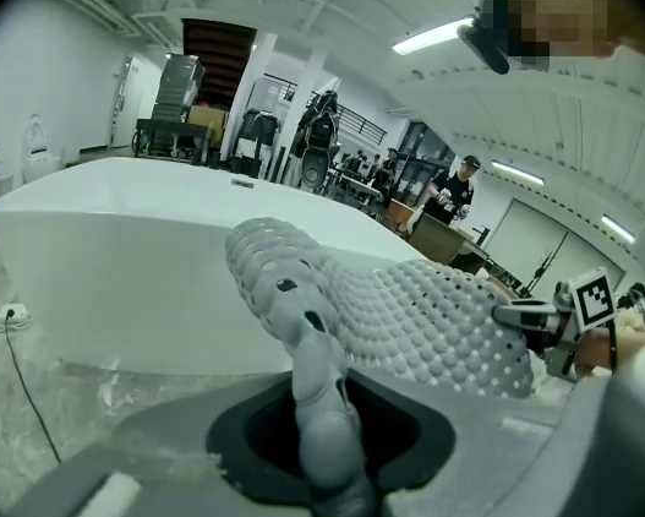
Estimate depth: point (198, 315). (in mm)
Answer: 373 millimeters
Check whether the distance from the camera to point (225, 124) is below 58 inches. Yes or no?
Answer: no
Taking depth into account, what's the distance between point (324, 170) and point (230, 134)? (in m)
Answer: 1.882 meters
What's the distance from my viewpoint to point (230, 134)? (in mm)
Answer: 2550 millimeters
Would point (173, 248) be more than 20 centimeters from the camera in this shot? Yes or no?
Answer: yes
